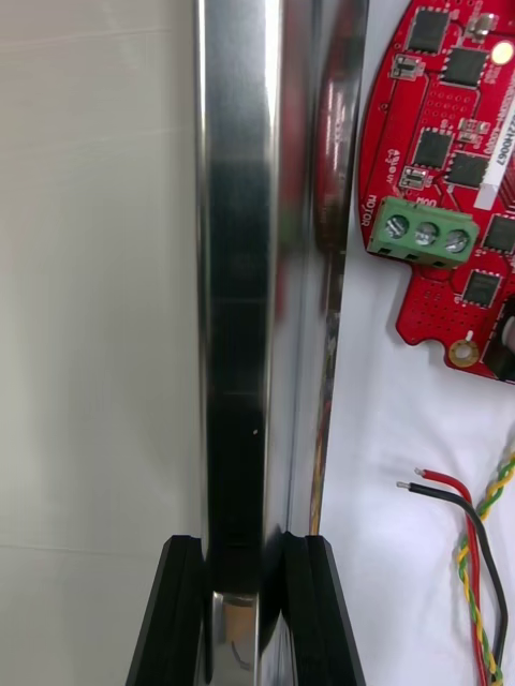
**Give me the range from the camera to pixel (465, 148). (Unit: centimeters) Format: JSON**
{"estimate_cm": 8.2}

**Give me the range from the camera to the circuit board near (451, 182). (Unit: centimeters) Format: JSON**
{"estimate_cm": 8.4}

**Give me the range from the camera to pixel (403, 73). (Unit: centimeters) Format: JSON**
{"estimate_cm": 7.9}

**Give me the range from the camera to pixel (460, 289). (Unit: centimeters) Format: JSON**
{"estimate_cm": 9.0}

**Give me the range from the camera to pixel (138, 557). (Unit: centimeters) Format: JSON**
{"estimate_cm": 12.7}

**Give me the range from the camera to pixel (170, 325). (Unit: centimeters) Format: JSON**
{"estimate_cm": 10.3}

